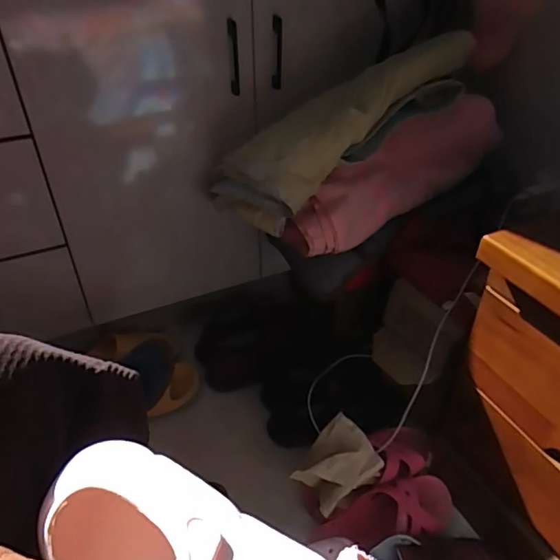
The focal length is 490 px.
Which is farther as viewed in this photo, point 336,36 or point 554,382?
point 336,36

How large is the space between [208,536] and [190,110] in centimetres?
87.1

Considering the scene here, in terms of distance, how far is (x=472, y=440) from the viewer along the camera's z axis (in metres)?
0.839

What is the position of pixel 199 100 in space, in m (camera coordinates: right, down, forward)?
(-0.154, -0.345, 0.938)

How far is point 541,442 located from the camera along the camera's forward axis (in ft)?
1.964

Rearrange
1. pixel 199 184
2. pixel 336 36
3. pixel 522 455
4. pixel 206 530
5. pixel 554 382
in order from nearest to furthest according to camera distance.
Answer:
pixel 206 530 < pixel 554 382 < pixel 522 455 < pixel 336 36 < pixel 199 184

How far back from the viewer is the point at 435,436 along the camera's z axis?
0.863 m

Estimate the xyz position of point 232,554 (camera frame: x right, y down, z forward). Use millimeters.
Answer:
(-26, 147, 260)

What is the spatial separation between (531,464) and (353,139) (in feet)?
1.667

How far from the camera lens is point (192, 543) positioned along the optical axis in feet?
0.804

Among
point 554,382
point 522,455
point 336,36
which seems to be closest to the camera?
point 554,382

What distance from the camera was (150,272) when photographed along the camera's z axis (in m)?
1.007

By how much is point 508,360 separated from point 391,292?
274mm

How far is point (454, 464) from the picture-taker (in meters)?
0.865

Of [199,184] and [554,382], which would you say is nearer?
[554,382]

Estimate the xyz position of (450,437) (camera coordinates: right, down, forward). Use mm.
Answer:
(299, 276, 854)

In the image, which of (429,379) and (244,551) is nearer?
(244,551)

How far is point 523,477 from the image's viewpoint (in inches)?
25.34

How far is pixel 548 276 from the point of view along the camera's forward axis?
49.1 centimetres

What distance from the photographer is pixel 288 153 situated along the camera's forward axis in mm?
740

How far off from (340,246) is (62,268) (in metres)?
0.523

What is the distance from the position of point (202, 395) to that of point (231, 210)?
1.258ft

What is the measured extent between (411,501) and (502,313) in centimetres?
36.4
